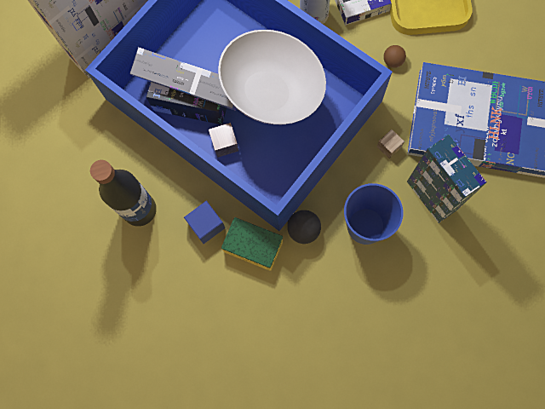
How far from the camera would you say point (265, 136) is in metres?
1.131

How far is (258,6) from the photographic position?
112.9 cm

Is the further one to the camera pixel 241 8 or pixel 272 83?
pixel 241 8

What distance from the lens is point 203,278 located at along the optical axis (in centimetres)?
107.6

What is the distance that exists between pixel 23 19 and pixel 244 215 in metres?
0.570

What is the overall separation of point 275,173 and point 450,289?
0.354m

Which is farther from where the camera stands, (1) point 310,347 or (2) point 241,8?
(2) point 241,8

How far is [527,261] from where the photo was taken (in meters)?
1.067

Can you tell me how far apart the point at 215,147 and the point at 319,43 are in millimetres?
252

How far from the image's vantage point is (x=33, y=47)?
119.1 centimetres

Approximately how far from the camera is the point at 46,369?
3.436 feet

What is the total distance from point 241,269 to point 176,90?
324 millimetres

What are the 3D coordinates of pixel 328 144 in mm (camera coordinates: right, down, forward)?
(87, -94, 1001)

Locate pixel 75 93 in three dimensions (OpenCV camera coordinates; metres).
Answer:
(-0.360, -0.203, 1.166)

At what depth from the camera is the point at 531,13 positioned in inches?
46.38

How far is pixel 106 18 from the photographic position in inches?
42.39

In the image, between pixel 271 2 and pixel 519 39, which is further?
pixel 519 39
